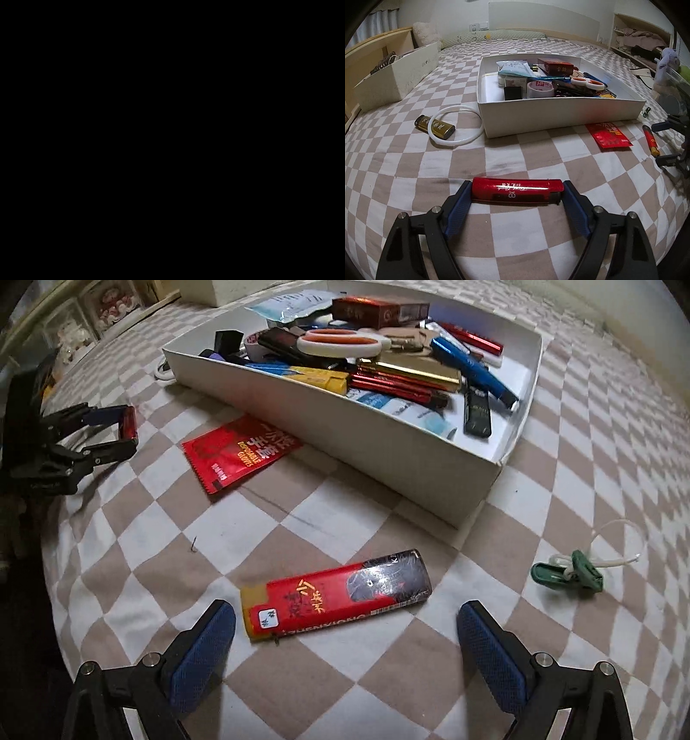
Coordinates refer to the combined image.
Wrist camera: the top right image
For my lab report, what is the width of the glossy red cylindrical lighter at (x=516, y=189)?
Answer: 2.0 cm or so.
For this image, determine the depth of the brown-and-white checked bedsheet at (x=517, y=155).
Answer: About 13.8 cm.
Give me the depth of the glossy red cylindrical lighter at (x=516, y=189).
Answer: Looks like 10.2 cm.
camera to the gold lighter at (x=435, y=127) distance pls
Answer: I'd estimate 15.3 cm.
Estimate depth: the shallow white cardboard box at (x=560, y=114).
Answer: Estimated at 14.6 cm.
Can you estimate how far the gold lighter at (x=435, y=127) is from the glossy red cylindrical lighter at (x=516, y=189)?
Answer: Close to 13.4 cm.
